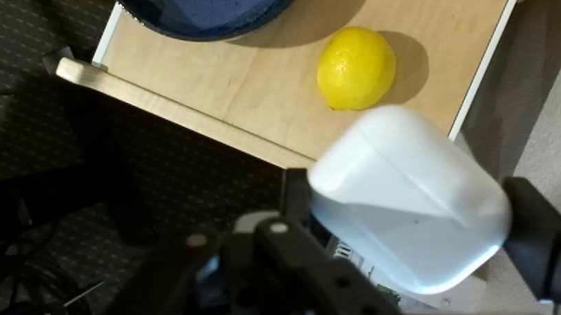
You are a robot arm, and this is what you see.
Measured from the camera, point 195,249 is 11 cm away.
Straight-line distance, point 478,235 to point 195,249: 8 cm.
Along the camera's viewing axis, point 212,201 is 123 cm out.
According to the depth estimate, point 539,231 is 14 cm from the camera.
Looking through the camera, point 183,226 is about 124 cm away.
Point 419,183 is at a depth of 15 cm.
